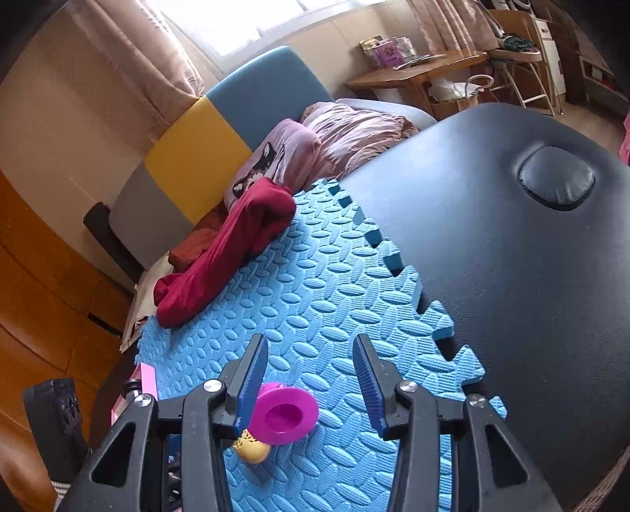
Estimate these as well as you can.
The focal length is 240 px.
### is the camera less than 53cm away from pixel x=208, y=193
1. No
2. Yes
1.

### checking depth order, pixel x=328, y=188 or pixel x=223, y=337 nearer the camera?
1. pixel x=223, y=337
2. pixel x=328, y=188
1.

### Give the depth of pixel x=329, y=247 relative to the camera.
1. 28.3cm
2. 7.8cm
3. 14.8cm
1.

